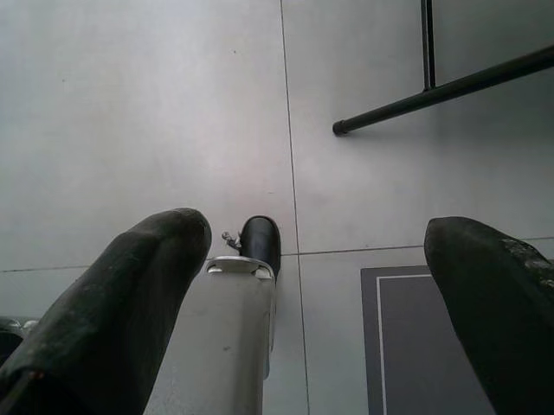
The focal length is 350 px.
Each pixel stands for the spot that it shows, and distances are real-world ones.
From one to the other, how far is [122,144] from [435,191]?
559 millimetres

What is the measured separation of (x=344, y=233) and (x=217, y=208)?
0.228 metres

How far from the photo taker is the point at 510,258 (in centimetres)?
6.8

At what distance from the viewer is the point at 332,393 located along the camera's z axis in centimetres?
62.9

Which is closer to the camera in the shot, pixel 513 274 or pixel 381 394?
pixel 513 274

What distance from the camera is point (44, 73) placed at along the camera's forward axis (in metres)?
0.621

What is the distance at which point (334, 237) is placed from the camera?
2.044ft

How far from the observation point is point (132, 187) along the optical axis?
2.034ft

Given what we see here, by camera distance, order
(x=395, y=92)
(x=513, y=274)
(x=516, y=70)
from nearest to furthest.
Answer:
(x=513, y=274) → (x=516, y=70) → (x=395, y=92)

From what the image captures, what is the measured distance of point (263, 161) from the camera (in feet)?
2.025

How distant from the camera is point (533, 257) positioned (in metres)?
0.067

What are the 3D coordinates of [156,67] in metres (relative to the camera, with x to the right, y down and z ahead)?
(-0.214, -0.243, 0.618)

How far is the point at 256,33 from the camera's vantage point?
61.2 cm

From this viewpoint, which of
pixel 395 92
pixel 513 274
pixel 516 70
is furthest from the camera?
pixel 395 92

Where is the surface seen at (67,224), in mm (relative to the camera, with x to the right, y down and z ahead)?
(-374, 36, 623)

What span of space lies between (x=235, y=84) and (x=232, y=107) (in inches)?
1.63

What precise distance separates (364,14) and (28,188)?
2.185 ft

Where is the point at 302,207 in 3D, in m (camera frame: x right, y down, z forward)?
(0.045, 0.005, 0.622)

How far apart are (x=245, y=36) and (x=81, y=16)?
0.291 meters

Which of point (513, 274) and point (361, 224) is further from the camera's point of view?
point (361, 224)

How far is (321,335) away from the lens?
627 mm

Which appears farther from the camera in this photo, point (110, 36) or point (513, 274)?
point (110, 36)

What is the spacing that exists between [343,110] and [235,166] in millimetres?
213
